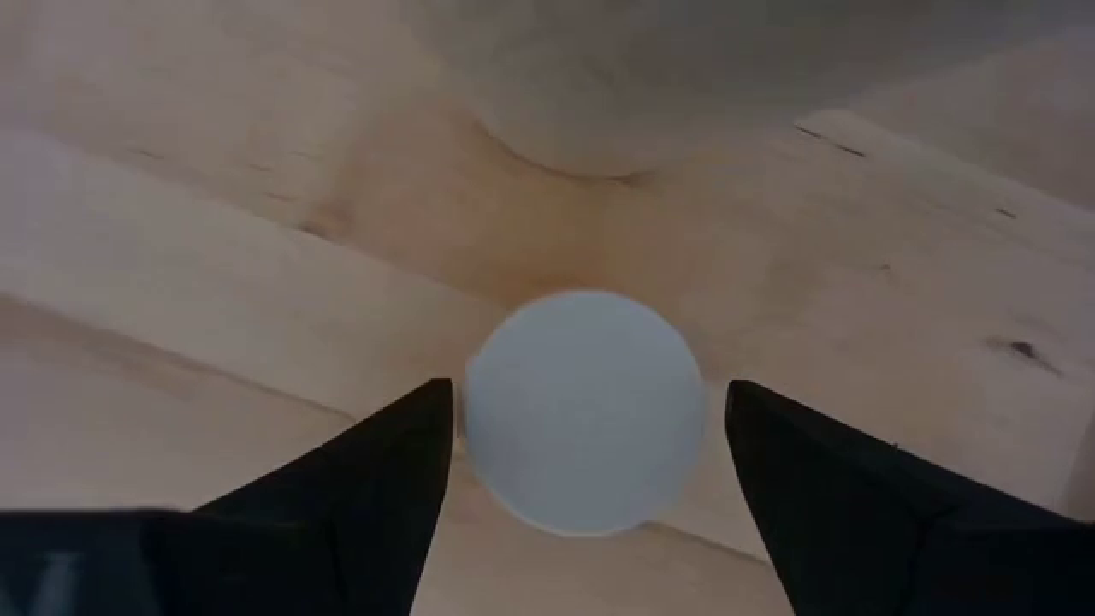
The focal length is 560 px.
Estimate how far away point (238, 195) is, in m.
0.17
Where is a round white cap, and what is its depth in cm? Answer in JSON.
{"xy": [584, 411], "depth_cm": 9.7}
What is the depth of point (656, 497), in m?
0.10
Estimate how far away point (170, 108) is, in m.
0.17
